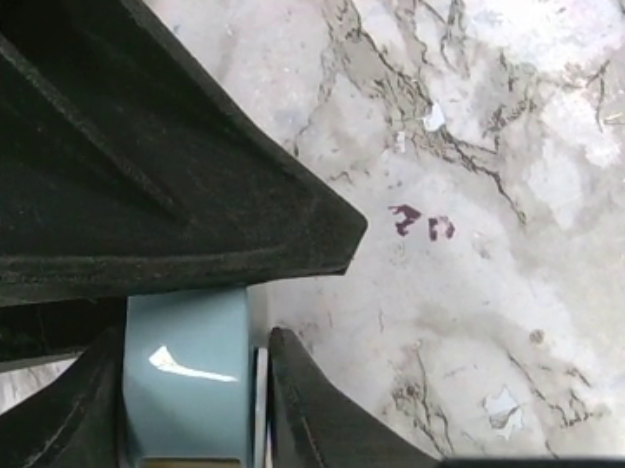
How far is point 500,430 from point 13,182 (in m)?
0.17

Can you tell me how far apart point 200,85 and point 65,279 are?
0.04 meters

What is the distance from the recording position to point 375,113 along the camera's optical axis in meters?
0.24

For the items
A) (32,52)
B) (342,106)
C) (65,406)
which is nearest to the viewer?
(65,406)

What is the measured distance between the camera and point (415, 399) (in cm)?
22.2

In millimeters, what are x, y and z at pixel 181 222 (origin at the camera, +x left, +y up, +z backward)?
(22, 2, -112)

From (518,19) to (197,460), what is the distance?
0.18 meters

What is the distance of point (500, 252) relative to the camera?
222mm

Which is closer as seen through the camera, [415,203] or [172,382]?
[172,382]

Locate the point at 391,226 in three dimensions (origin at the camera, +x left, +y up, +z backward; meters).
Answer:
(-0.026, 0.002, -0.231)

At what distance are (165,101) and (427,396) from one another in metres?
0.14

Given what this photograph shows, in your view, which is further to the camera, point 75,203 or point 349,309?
point 349,309

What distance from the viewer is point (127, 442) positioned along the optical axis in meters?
0.08

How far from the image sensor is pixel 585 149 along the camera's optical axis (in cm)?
21.9

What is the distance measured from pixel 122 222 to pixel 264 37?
159mm

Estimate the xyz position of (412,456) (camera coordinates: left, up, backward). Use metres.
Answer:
(-0.011, -0.024, -0.074)

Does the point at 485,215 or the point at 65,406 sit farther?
the point at 485,215

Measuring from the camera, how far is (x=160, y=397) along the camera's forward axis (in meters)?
0.10

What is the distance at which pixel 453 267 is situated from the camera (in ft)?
0.74

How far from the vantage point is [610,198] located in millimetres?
216

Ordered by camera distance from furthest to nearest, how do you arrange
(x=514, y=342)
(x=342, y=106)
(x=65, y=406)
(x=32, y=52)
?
1. (x=342, y=106)
2. (x=514, y=342)
3. (x=32, y=52)
4. (x=65, y=406)

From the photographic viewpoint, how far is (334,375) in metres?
0.23
